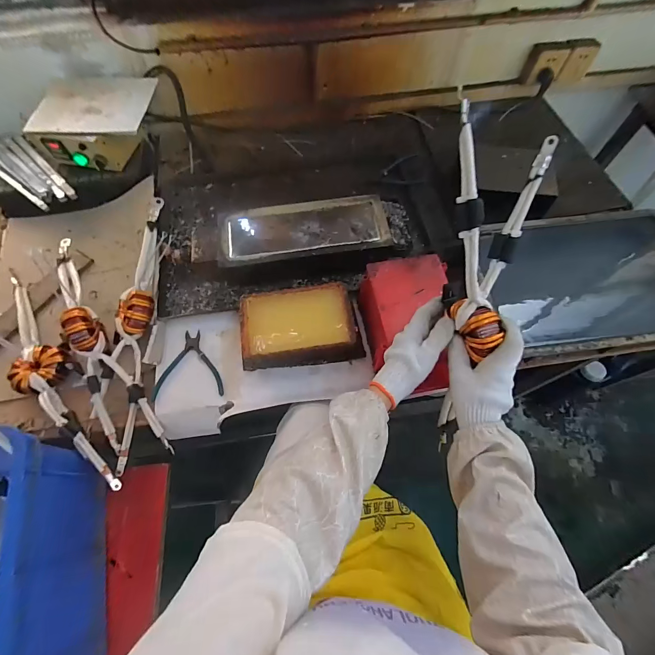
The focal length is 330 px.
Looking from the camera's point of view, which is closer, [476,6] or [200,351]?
[200,351]

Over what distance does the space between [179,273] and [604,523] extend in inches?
63.10

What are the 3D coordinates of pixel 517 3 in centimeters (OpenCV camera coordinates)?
(47.0, -80.2, 82.7)

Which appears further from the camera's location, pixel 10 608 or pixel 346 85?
pixel 346 85

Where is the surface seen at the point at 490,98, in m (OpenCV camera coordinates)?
(0.506, -0.709, 1.033)

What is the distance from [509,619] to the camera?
0.319 metres

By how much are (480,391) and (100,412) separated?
0.637m

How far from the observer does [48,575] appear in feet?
1.511

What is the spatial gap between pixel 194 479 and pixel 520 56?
160.5 centimetres

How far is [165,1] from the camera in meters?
0.770

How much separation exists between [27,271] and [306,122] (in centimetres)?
82.4

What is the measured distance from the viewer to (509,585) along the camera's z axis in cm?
33.0

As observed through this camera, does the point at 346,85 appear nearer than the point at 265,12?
No

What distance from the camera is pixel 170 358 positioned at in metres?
0.645

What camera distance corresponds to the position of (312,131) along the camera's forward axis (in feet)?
3.197

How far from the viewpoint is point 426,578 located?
46.1 centimetres

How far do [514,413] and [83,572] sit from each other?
145.2 centimetres

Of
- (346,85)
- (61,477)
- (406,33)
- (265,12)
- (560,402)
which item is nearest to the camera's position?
(61,477)

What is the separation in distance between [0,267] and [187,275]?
0.448 metres

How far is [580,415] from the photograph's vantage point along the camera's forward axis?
4.608 ft

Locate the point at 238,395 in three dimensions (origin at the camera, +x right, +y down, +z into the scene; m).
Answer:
(-0.161, 0.123, 0.606)

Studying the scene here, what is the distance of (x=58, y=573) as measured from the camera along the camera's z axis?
0.476 meters

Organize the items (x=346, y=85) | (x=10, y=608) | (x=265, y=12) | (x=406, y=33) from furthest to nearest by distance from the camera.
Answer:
(x=346, y=85) → (x=406, y=33) → (x=265, y=12) → (x=10, y=608)
